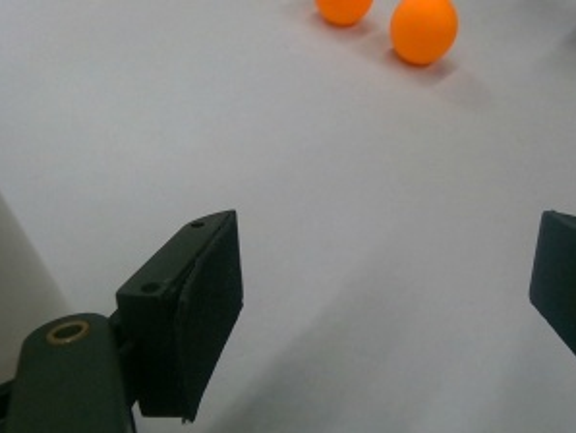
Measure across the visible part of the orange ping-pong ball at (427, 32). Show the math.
Real size ≈ 3.8 cm
Edge pixels: (391, 32), (457, 32)
Size in the image = 457 - 391 = 66 px
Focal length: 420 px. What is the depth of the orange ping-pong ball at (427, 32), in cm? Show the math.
Distance from the camera = focal length * real size / size in the image = 420 * 3.8 / 66 = 24.2 cm
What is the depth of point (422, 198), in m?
0.194
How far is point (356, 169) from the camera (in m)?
0.199
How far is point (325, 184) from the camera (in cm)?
19.0
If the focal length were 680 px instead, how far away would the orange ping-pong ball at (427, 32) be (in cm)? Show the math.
Distance from the camera = focal length * real size / size in the image = 680 * 3.8 / 66 = 39.2 cm
